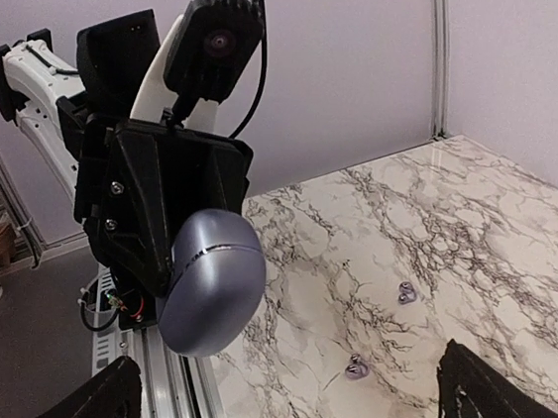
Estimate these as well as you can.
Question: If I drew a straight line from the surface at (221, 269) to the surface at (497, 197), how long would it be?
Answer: Roughly 61.7cm

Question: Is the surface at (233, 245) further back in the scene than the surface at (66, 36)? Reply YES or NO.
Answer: NO

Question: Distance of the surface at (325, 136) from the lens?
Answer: Roughly 76.0cm

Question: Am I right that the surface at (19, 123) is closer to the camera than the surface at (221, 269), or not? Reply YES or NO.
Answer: NO

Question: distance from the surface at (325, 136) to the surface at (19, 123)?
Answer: Roughly 61.0cm

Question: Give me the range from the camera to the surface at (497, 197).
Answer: Roughly 54.9cm

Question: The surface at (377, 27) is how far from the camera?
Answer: Roughly 66.3cm

